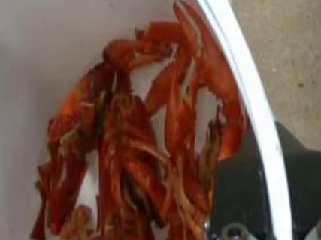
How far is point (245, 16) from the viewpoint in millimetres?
877

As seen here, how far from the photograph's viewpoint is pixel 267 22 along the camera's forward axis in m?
0.850

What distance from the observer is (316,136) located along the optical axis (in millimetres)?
750

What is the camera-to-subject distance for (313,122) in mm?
758

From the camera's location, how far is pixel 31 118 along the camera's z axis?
0.811 feet

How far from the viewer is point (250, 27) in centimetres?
86.8

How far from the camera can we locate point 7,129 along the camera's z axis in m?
0.242
